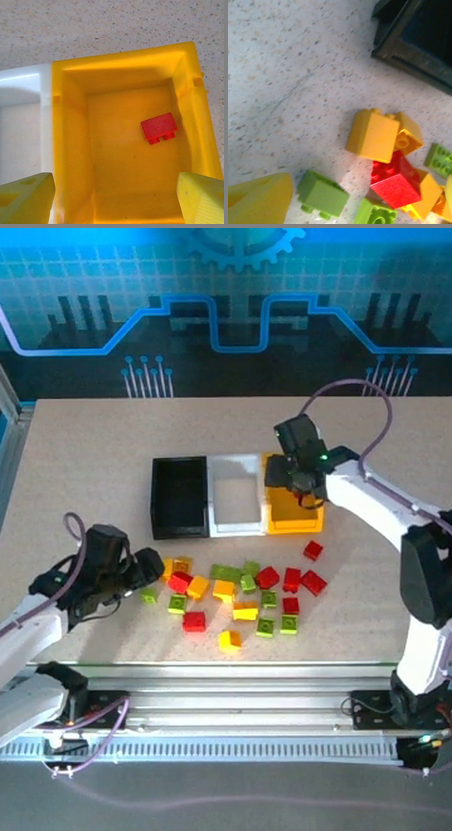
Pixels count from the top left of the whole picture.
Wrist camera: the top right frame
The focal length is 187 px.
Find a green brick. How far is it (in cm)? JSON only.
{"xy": [322, 194], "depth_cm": 13.8}
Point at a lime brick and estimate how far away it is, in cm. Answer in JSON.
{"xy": [375, 219], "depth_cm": 16.8}
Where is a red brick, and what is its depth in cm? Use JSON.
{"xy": [397, 181], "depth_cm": 15.9}
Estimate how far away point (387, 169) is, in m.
0.161
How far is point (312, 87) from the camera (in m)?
0.165
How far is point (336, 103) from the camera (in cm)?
17.5
